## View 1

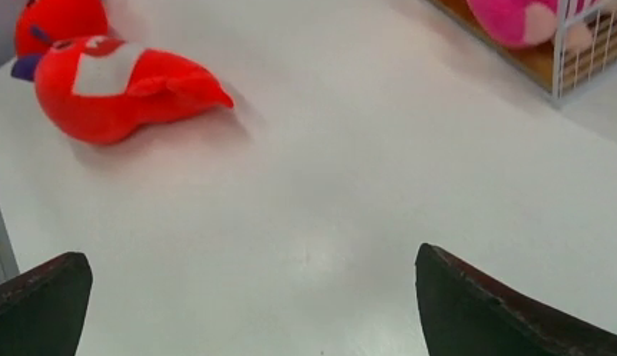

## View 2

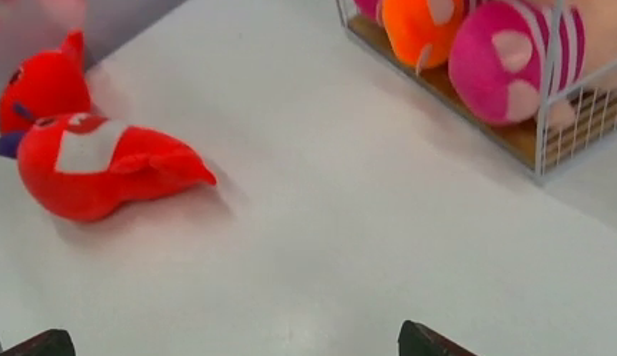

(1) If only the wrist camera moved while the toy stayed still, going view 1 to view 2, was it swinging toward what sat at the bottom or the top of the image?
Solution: The top.
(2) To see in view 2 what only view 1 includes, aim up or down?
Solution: Down.
